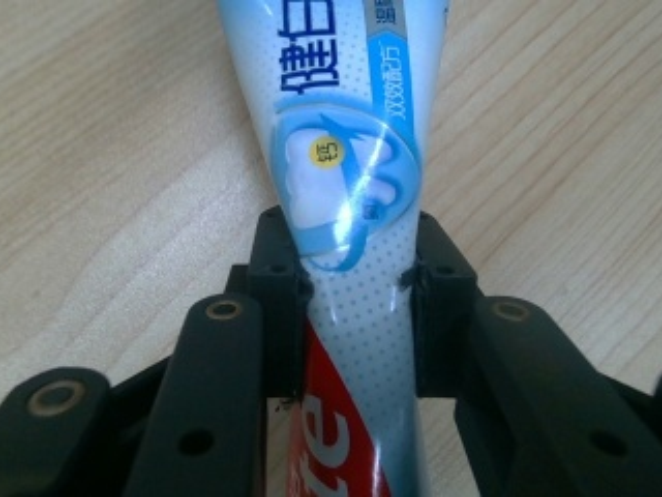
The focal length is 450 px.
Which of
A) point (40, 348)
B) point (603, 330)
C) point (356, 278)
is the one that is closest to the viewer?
point (356, 278)

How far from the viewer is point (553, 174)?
0.439ft

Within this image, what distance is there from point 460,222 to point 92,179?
10.1cm

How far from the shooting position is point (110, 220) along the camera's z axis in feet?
0.379

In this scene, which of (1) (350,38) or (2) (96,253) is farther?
(2) (96,253)

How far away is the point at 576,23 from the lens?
0.142 metres

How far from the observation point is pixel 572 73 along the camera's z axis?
13.9cm

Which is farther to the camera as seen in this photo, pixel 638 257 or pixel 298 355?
pixel 638 257

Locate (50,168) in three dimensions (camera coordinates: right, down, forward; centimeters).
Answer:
(-7.4, -2.1, 11.5)

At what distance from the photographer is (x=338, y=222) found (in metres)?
0.084

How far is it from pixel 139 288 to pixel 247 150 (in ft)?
0.153

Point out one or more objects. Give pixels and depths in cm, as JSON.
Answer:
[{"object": "tube", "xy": [346, 187], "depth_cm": 8.4}]

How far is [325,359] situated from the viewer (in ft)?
0.274

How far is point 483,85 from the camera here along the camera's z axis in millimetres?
134

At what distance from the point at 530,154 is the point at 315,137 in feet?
0.260

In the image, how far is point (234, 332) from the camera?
0.070 m

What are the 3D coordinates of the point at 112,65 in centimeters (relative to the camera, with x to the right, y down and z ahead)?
(-6.0, -5.0, 12.0)

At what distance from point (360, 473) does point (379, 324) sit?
0.091 feet
